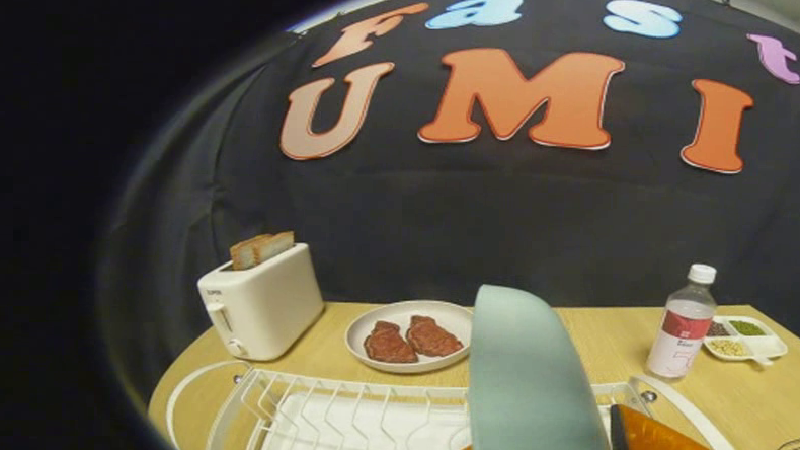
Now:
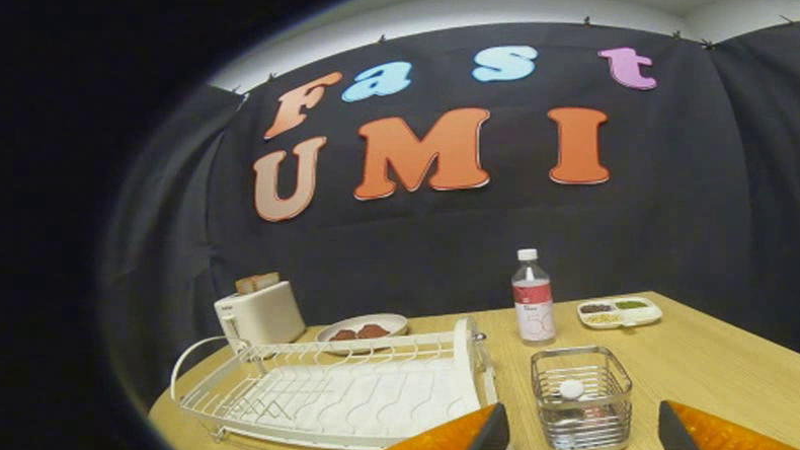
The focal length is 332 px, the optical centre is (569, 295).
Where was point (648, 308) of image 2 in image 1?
[768, 337]
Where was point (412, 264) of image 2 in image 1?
[488, 237]
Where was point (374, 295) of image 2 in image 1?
[419, 272]
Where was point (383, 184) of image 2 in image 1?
[463, 126]
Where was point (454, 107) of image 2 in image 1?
[578, 50]
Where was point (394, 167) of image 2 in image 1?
[483, 107]
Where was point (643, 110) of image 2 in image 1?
[786, 106]
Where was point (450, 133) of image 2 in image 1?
[569, 77]
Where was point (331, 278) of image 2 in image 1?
[364, 239]
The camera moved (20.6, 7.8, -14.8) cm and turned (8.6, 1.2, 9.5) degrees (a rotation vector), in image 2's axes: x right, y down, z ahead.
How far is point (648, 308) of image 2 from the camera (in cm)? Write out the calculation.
Same point in image 1: (768, 337)
Lens distortion: too large to triangulate
Depth by eye ≈ 65.6 cm
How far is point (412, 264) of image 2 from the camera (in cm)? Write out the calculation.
Same point in image 1: (488, 237)
Lens distortion: too large to triangulate
Depth by eye ≈ 72.4 cm
